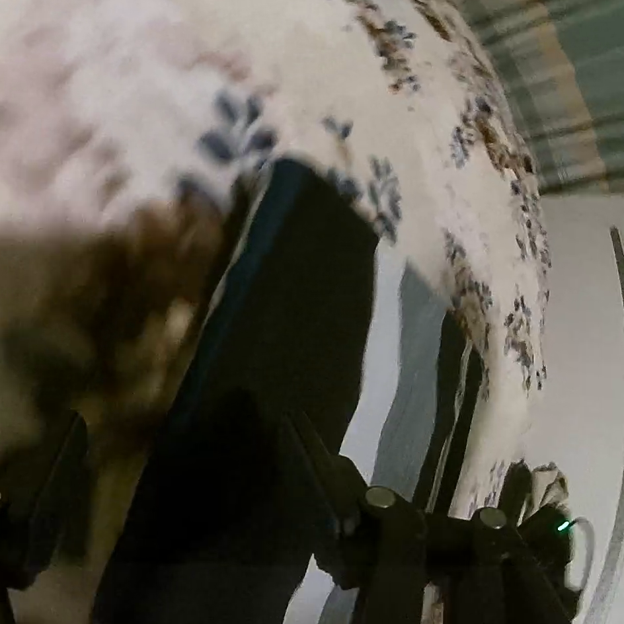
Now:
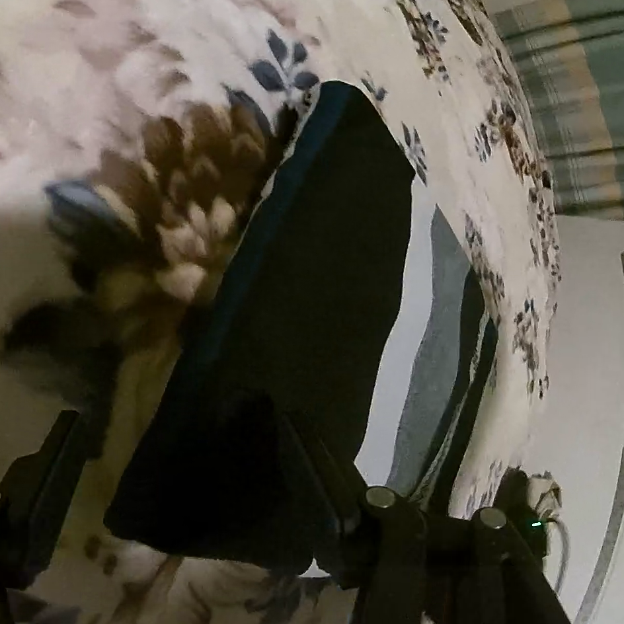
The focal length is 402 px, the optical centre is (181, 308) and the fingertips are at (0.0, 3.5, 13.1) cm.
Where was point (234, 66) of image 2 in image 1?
[180, 147]
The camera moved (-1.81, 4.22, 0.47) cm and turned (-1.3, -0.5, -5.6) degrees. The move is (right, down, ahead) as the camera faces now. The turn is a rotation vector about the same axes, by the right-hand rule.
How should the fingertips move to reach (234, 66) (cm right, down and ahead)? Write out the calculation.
Same point in image 1: (180, 147)
Lens distortion: too large to triangulate
Depth by eye ≈ 17.8 cm
Right of the camera ≈ 2.7 cm
Down from the camera ≈ -12.4 cm
From the fingertips = (right, down, depth) − fingertips = (2.7, -12.4, 17.8) − (0.0, 3.5, 13.1) = (2.7, -15.9, 4.7) cm
Between the fingers? no
